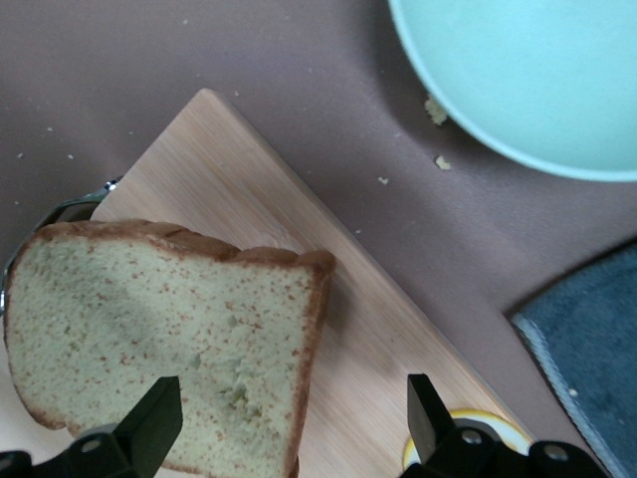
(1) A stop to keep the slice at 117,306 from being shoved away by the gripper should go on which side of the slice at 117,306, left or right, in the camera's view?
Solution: left
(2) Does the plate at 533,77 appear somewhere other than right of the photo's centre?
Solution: no
